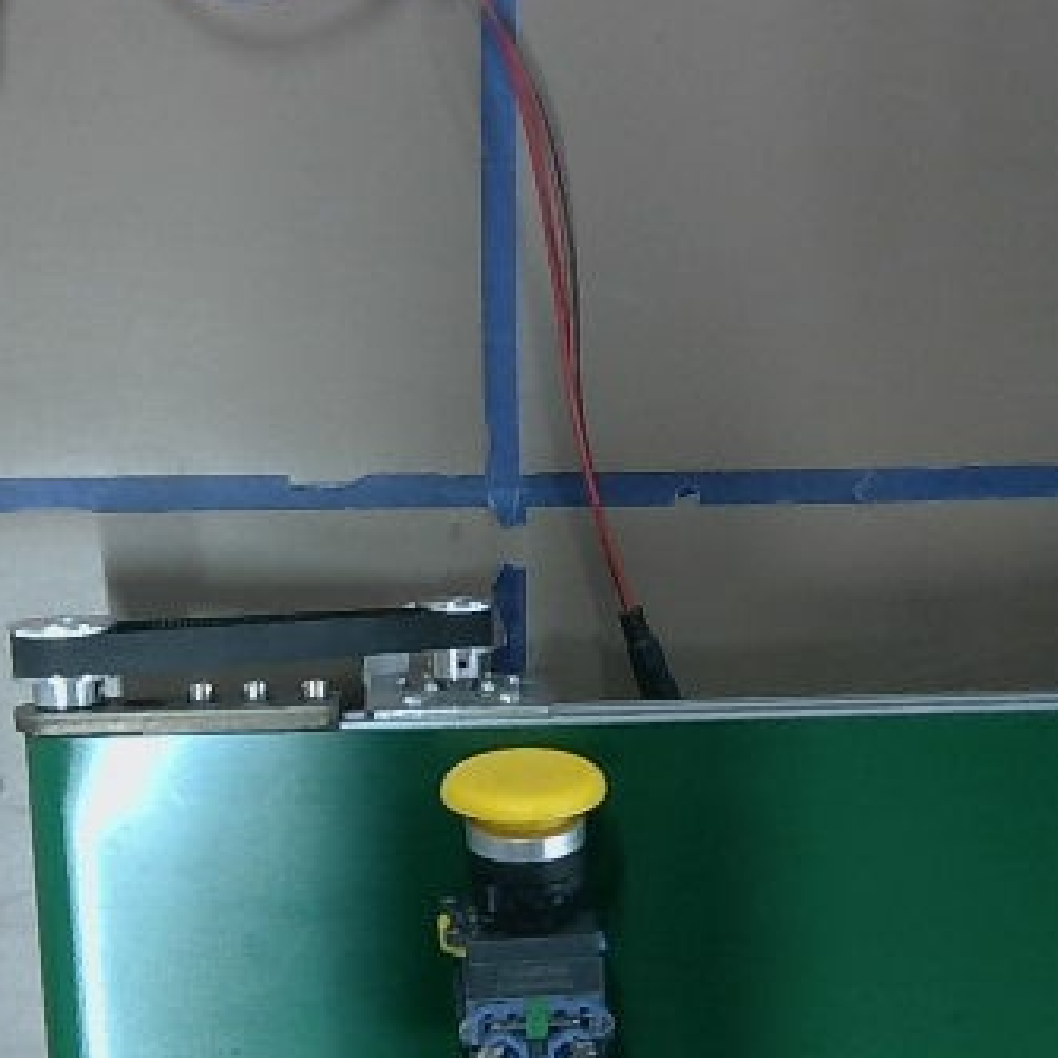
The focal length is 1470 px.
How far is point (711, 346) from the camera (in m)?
0.424
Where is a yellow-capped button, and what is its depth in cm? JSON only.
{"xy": [517, 790], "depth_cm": 35.4}
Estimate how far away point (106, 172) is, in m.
0.412
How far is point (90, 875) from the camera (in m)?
0.369
